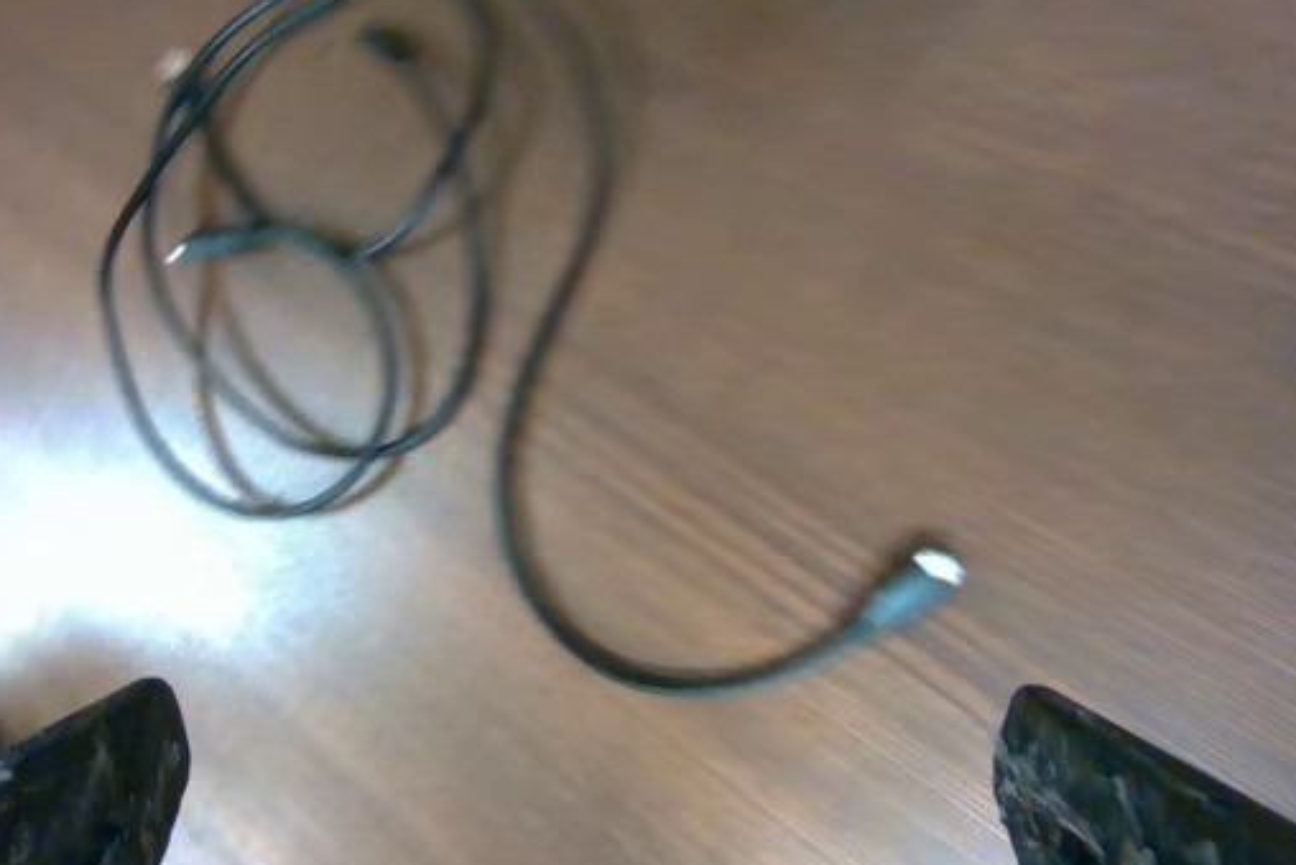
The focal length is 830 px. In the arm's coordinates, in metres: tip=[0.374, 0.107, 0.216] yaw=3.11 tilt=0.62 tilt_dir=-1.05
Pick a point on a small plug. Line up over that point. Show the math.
Small plug: pixel (932, 572)
Going straight down, the gripper lands at: (811, 586)
Gap right in the picture ≈ 0.042 m
Gap up in the picture ≈ 0.006 m
Picture right, in the arm's axes = (cos(yaw), sin(yaw)) = (cos(3.11), sin(3.11)) = (-1.000, 0.032)
Picture up, in the arm's axes = (-sin(yaw), cos(yaw)) = (-0.032, -1.000)
Move = gap right × picture right + gap up × picture up = 0.042 × (-1.000, 0.032) + 0.006 × (-0.032, -1.000) = (-0.042, -0.005) m
Goal = tip + move = (0.374, 0.107) + (-0.042, -0.005) = (0.332, 0.102) m
Length of the move = √((-0.042)² + (-0.005)²) = 0.042 m
Lined up to begin with (within 0.02 m)? 0.042 ≥ 0.02, so no
